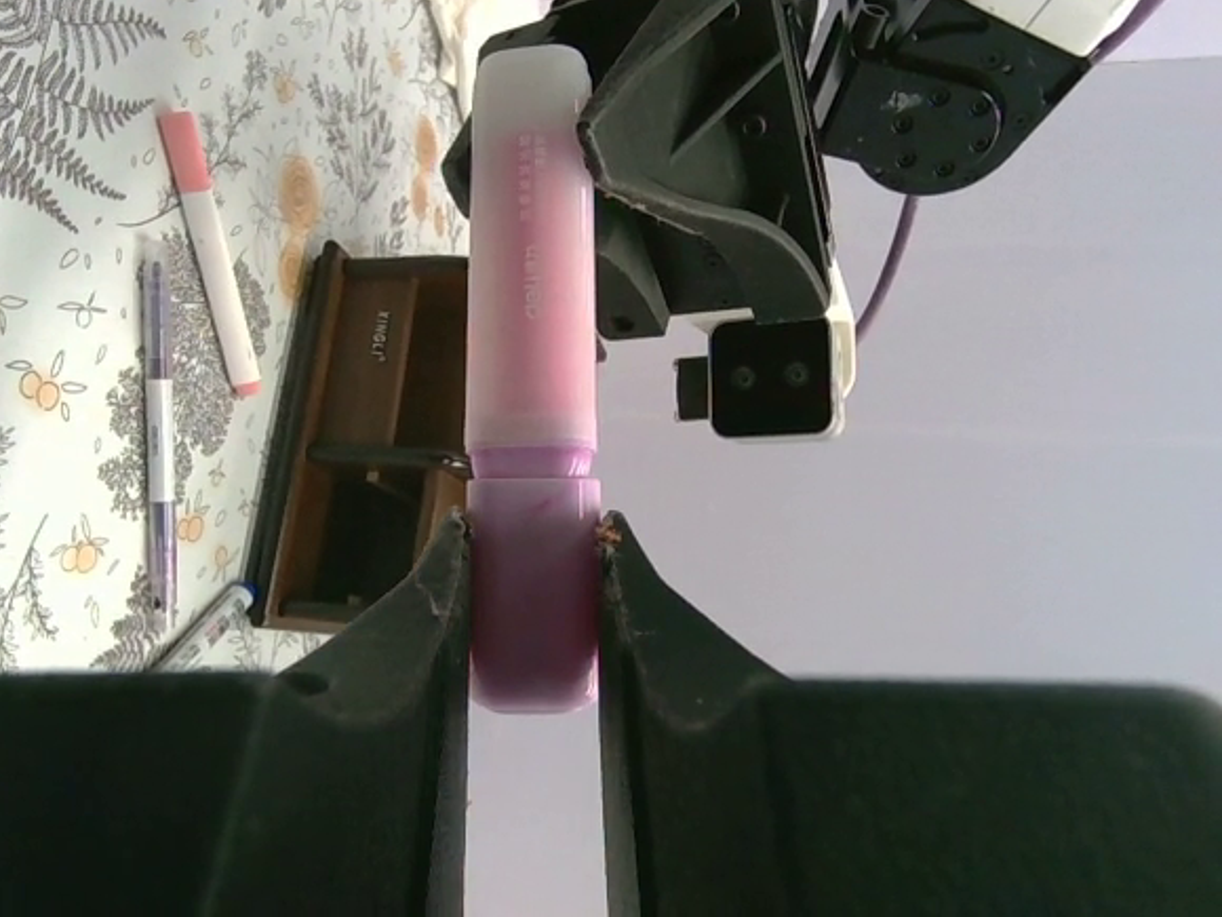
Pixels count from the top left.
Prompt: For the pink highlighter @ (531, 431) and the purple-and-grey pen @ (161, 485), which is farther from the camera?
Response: purple-and-grey pen

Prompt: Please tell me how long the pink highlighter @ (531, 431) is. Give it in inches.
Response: 5

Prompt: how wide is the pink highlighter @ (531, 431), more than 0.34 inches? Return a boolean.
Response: true

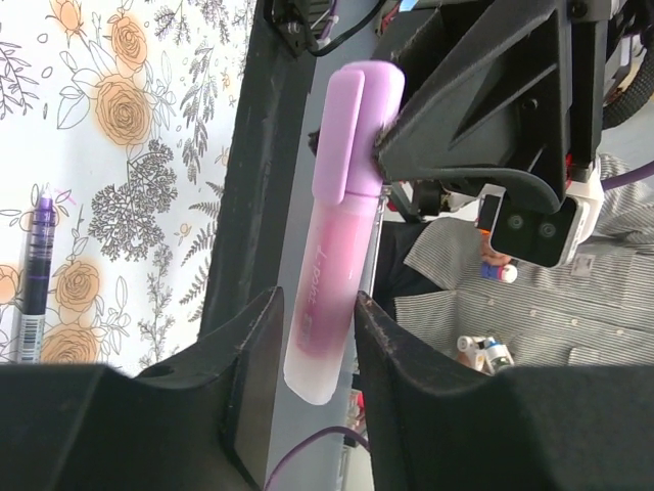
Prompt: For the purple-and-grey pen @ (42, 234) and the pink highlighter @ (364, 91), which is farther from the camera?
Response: purple-and-grey pen

